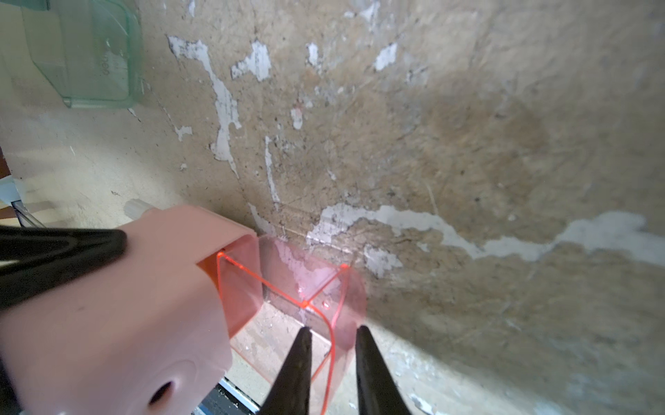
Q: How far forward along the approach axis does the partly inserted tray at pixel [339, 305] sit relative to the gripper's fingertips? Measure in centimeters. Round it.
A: 2 cm
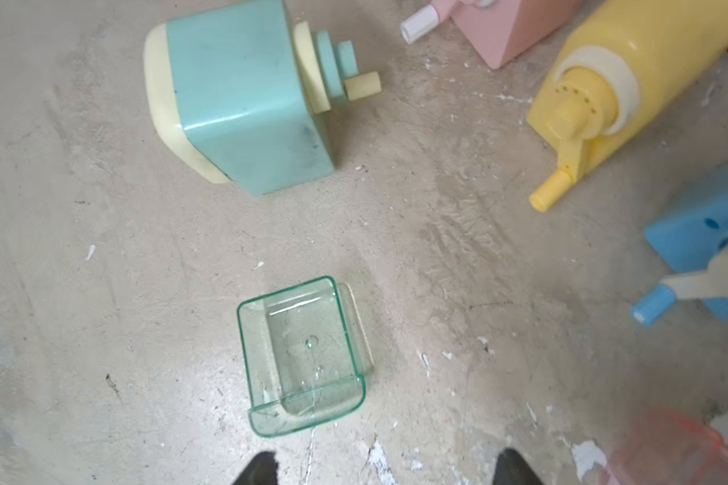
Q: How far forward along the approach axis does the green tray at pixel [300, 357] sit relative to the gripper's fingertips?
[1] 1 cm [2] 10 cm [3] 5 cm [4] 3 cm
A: [2]
